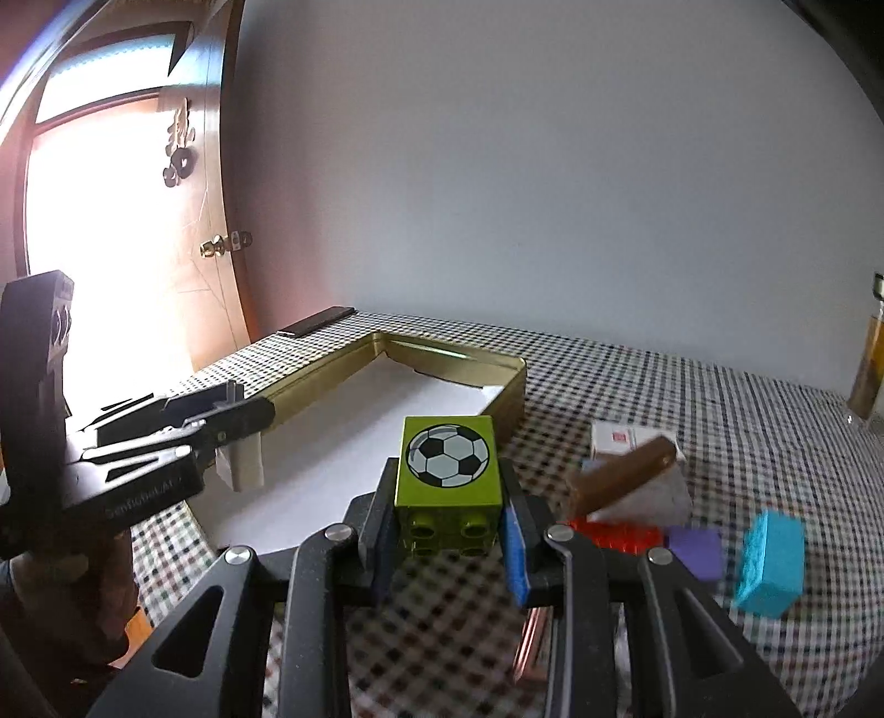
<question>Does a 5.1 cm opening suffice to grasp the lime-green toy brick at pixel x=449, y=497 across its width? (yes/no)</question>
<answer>Yes</answer>
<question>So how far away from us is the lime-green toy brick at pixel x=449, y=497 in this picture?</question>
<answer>About 9.3 cm</answer>
